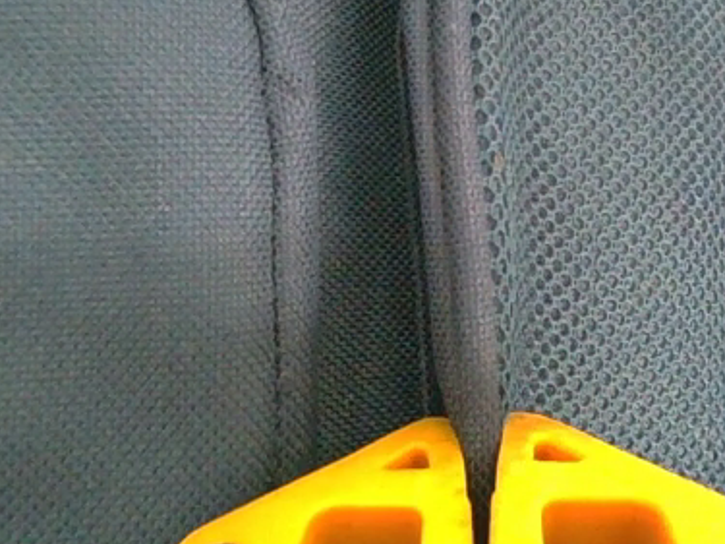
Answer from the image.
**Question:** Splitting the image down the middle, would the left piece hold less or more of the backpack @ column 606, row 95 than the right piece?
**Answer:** less

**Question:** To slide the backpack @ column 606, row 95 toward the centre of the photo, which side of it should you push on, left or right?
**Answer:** right

